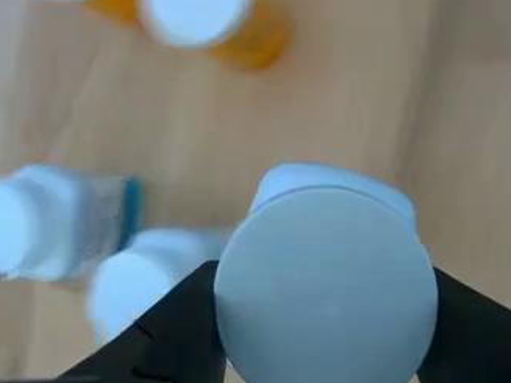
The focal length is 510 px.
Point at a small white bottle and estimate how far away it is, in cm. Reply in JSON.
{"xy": [49, 216], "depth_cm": 20.6}
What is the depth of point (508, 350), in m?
0.068
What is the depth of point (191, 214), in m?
0.268
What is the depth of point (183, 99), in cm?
26.8
